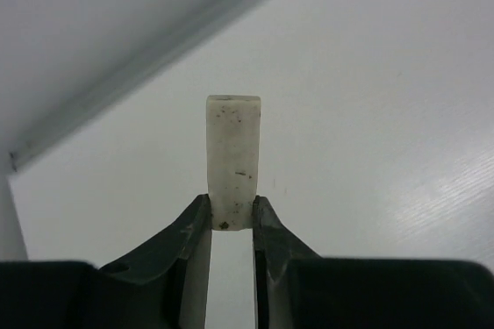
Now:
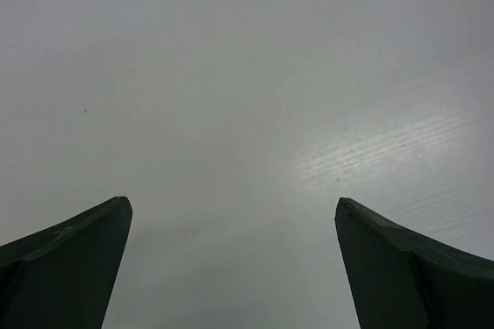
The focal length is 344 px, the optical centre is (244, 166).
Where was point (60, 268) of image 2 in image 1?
on the gripper
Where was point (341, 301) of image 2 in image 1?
out of view
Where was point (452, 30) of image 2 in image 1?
out of view
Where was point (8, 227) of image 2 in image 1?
out of view
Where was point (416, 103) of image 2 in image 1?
out of view
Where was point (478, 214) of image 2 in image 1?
out of view
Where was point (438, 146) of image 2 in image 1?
out of view
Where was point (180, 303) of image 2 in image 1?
out of view
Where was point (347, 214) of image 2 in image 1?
on the gripper
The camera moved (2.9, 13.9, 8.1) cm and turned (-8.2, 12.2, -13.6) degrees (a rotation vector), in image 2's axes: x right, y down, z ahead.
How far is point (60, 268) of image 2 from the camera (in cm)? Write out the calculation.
Same point in image 1: it moves with the camera, so can't triangulate
Depth: about 9.5 cm
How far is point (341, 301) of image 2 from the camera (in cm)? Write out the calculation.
Same point in image 1: out of view, so can't triangulate
Depth: about 25.6 cm
